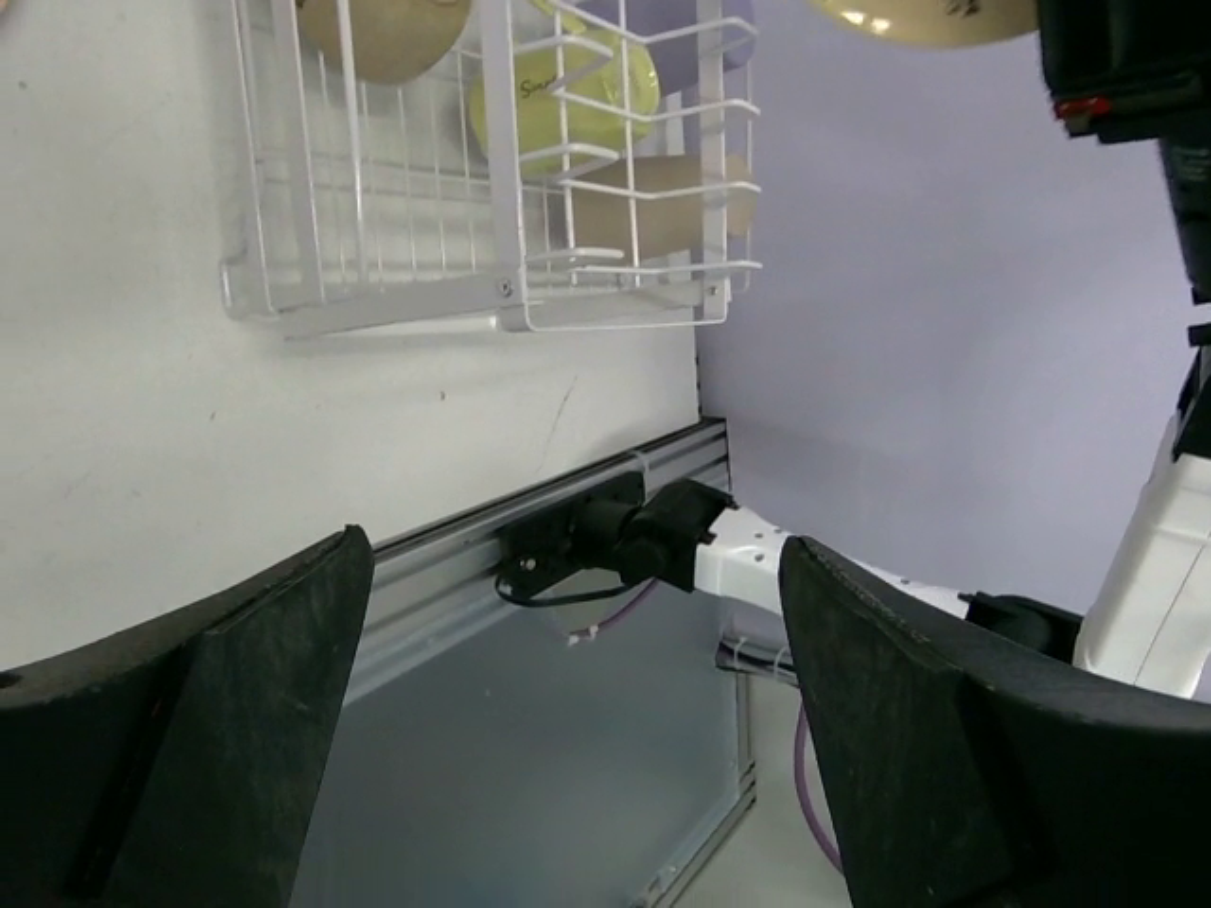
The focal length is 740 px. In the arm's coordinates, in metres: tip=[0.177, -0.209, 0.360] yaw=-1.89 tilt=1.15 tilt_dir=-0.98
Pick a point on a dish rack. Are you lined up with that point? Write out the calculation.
Dish rack: pixel (430, 260)
Going straight down, the gripper lands at: (12, 458)
Gap right in the picture ≈ 0.256 m
Gap up in the picture ≈ 0.133 m
Picture right, in the arm's axes = (cos(yaw), sin(yaw)) = (cos(-1.89), sin(-1.89)) = (-0.314, -0.949)
Picture up, in the arm's axes = (-sin(yaw), cos(yaw)) = (0.949, -0.314)
Move = gap right × picture right + gap up × picture up = 0.256 × (-0.314, -0.949) + 0.133 × (0.949, -0.314) = (0.046, -0.285) m
Goal = tip + move = (0.177, -0.209) + (0.046, -0.285) = (0.223, -0.494) m
Distance to move = √(0.046² + (-0.285)²) = 0.289 m
Lined up (within 0.02 m)? 0.289 ≥ 0.02, so no
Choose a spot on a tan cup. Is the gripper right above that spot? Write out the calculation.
Tan cup: pixel (402, 36)
Going straight down, the gripper lands at: (12, 458)
Gap right in the picture ≈ 0.158 m
Gap up in the picture ≈ 0.230 m
Picture right, in the arm's axes = (cos(yaw), sin(yaw)) = (cos(-1.89), sin(-1.89)) = (-0.314, -0.949)
Picture up, in the arm's axes = (-sin(yaw), cos(yaw)) = (0.949, -0.314)
Move = gap right × picture right + gap up × picture up = 0.158 × (-0.314, -0.949) + 0.230 × (0.949, -0.314) = (0.169, -0.222) m
Goal = tip + move = (0.177, -0.209) + (0.169, -0.222) = (0.346, -0.431) m
Distance to move = √(0.169² + (-0.222)²) = 0.279 m
Lined up (within 0.02 m)? 0.279 ≥ 0.02, so no
